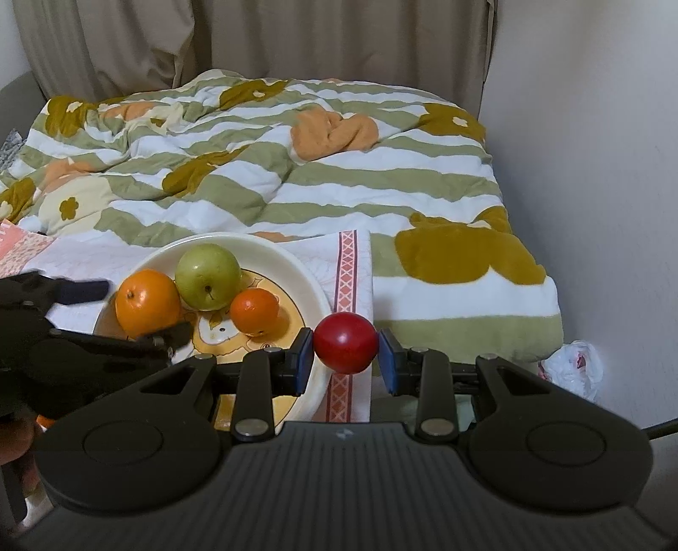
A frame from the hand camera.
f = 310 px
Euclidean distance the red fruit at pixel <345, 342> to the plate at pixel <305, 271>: 118mm
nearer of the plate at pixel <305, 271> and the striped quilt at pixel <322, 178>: The plate
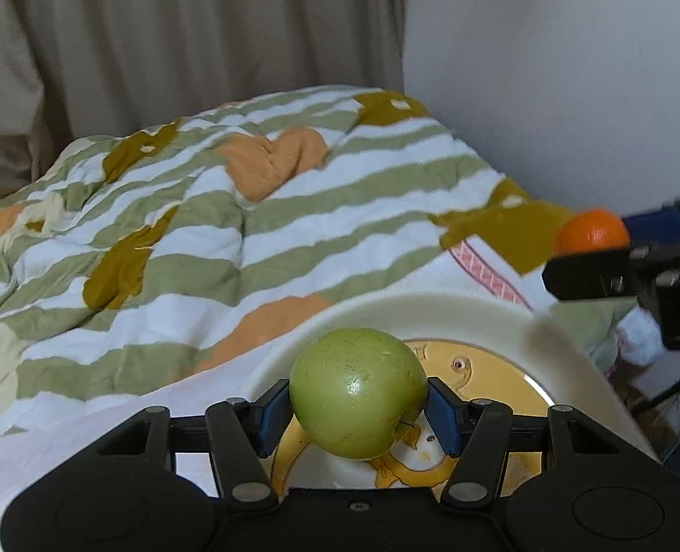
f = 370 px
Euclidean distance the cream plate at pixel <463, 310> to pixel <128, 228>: 629mm
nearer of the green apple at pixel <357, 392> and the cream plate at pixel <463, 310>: The green apple
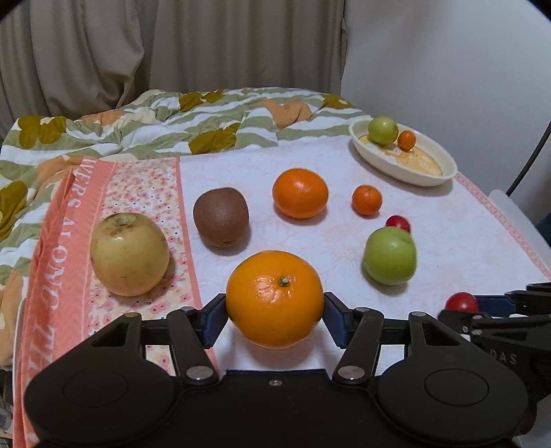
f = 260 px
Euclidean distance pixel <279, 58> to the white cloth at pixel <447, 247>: 1436mm
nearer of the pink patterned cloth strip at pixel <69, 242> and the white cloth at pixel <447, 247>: The pink patterned cloth strip
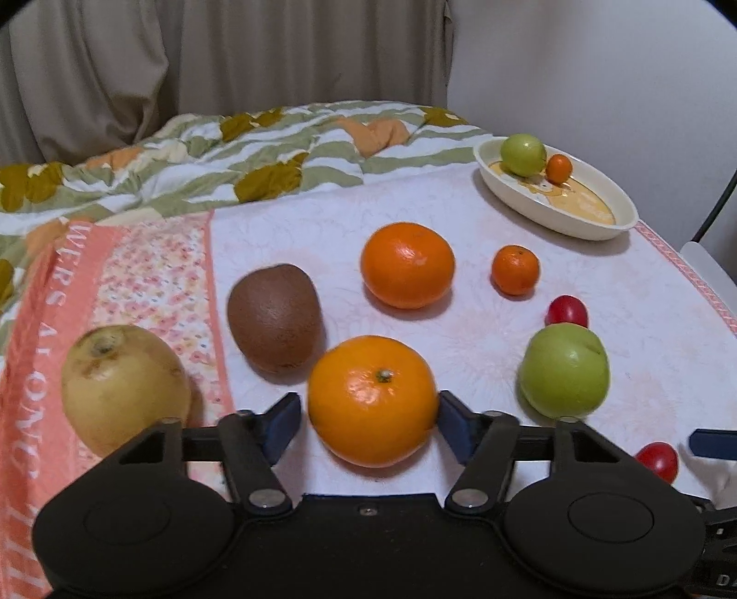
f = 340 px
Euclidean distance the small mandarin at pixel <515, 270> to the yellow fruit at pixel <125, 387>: 233mm
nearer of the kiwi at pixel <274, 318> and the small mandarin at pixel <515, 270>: The kiwi
